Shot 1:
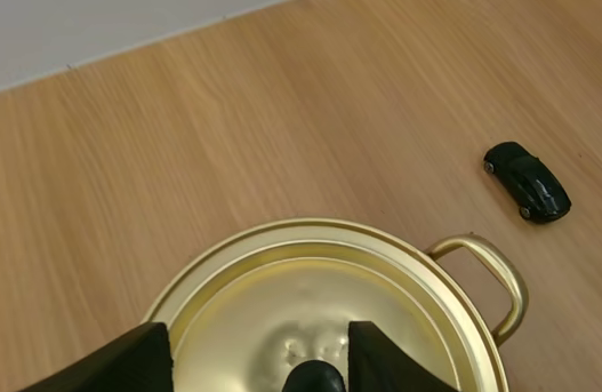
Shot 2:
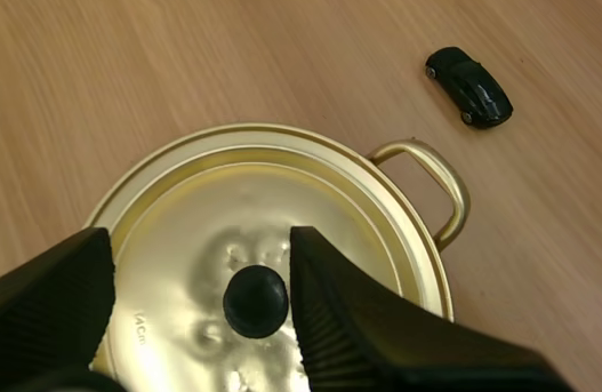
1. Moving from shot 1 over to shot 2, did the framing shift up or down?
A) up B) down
B) down
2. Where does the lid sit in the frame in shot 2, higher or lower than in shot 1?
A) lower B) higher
B) higher
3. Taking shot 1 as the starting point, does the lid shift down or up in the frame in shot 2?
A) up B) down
A) up
